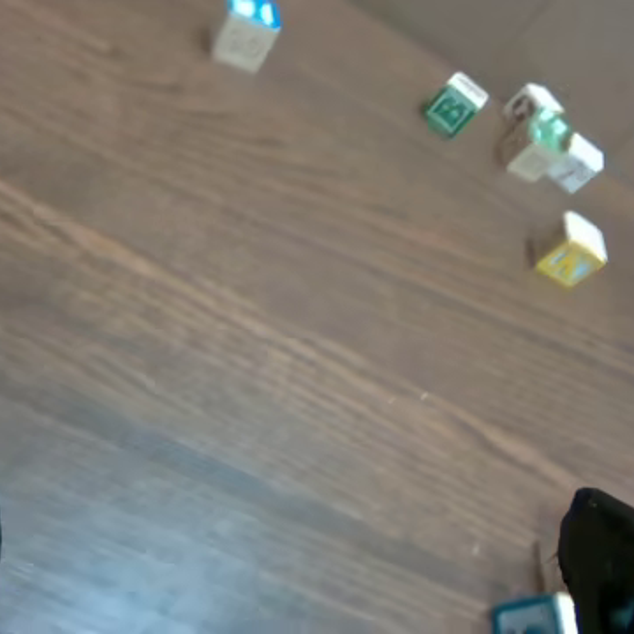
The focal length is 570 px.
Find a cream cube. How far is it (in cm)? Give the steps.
Pixel: (578, 168)
Endpoints: (559, 186), (592, 144)
Span in the image = √((592 - 559)² + (186 - 144)²) = 53 px
Real span ≈ 4.0 cm
Distance from the camera = focal length · real span / span in the image = 570 · 4.0 / 53 = 43.0 cm
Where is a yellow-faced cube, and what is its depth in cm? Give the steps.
Pixel: (569, 249)
Endpoints: (547, 275), (595, 228)
Span in the image = √((595 - 547)² + (275 - 228)²) = 67 px
Real span ≈ 4.2 cm
Distance from the camera = focal length · real span / span in the image = 570 · 4.2 / 67 = 35.7 cm
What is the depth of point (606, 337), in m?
0.361
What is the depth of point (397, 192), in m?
0.344
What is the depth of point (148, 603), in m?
0.157
